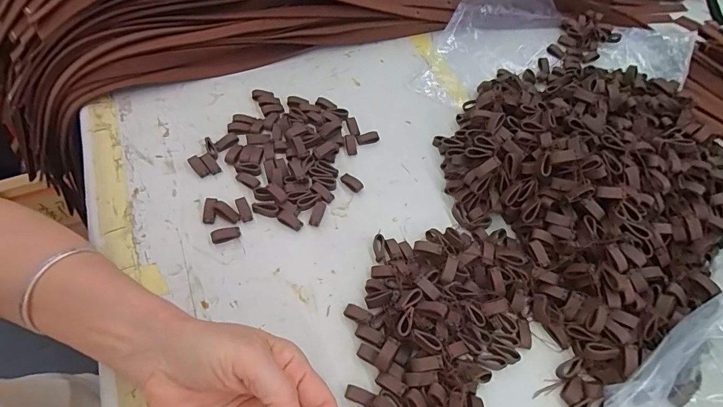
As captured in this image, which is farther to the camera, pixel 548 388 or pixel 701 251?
pixel 701 251

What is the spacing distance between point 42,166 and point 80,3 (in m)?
0.189

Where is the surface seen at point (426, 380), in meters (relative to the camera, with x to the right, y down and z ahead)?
(0.046, 0.126, 0.281)

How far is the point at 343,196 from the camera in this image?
0.375 meters

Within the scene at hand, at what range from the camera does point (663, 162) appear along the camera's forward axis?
35.0cm

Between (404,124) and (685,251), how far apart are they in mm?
287

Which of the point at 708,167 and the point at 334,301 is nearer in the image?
the point at 334,301

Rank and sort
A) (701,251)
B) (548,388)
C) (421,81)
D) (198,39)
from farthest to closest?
(421,81)
(198,39)
(701,251)
(548,388)

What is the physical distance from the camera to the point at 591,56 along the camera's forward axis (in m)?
0.517

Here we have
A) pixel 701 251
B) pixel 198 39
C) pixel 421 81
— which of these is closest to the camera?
pixel 701 251

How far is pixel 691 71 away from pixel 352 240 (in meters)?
0.474

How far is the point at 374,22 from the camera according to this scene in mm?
495

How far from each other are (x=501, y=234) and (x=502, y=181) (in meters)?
0.049

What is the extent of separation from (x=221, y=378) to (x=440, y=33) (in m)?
0.473

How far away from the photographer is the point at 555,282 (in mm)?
325

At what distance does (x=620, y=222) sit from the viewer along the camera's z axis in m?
0.328

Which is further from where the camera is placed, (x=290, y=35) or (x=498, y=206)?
(x=290, y=35)

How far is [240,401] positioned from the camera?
23.1 centimetres

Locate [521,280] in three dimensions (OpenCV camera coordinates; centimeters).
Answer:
(13.2, 6.3, 32.3)

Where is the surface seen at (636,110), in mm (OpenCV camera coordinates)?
(278, -95, 398)

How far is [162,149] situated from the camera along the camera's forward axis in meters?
0.382

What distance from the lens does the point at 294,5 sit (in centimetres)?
46.3

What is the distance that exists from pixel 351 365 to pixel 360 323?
0.103 ft
